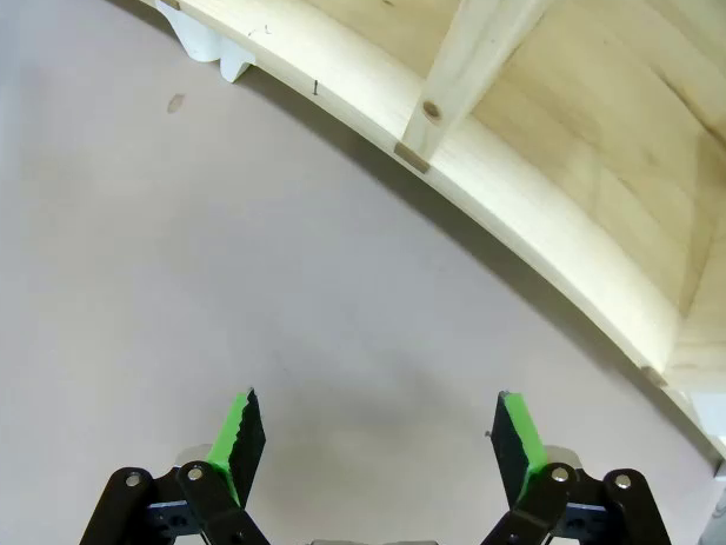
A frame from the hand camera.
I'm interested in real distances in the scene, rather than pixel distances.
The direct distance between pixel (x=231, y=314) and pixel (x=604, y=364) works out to 26.0 centimetres.
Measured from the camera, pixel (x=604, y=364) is 27.2 centimetres away.
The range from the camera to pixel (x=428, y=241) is 27.1 centimetres.
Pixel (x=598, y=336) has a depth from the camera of 27.5 centimetres.
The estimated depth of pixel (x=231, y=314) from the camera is 24.8 centimetres.
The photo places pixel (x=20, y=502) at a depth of 20.1 centimetres.
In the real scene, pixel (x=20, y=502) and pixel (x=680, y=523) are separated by 54.2 centimetres, point to point.
